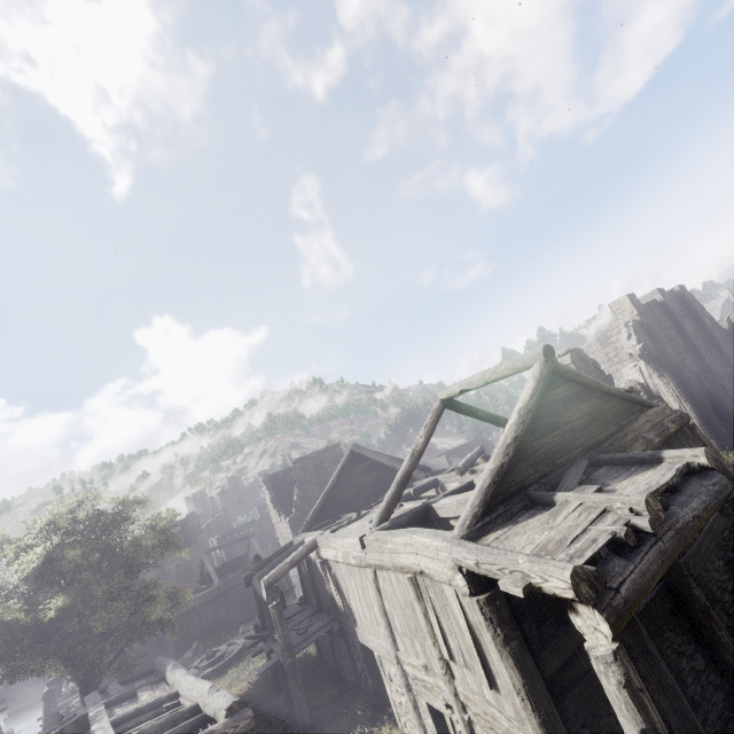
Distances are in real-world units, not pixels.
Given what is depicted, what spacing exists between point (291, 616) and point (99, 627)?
7.48 meters

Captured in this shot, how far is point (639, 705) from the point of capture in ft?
14.0

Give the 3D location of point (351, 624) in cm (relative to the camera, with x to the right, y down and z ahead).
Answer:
(-53, 884, 1260)

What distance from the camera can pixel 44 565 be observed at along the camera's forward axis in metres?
16.2

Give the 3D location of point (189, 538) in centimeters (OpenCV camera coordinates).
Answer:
(-3102, 3002, 6425)

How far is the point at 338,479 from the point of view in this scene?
20.4 m

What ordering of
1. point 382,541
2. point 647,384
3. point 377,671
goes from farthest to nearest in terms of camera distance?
point 647,384 > point 377,671 > point 382,541

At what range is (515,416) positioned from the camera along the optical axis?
8.45 meters

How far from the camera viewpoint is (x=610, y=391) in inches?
400

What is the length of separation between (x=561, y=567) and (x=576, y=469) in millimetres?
3802

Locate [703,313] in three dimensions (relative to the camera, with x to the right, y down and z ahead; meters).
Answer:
(27.43, -4.35, 29.91)

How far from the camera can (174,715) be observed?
30.2 feet

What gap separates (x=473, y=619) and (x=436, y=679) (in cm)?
295

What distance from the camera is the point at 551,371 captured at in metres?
9.21

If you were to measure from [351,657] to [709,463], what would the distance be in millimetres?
12954

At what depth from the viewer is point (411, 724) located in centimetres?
987

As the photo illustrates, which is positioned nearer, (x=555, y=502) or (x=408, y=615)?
(x=555, y=502)

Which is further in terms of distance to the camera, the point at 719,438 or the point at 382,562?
the point at 719,438

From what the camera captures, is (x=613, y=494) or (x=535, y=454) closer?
(x=613, y=494)

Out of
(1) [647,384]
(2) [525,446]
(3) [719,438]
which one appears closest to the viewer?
(2) [525,446]

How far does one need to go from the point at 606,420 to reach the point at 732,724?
6.05m

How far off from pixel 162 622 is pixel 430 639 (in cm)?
1370

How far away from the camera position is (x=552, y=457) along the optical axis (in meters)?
8.56
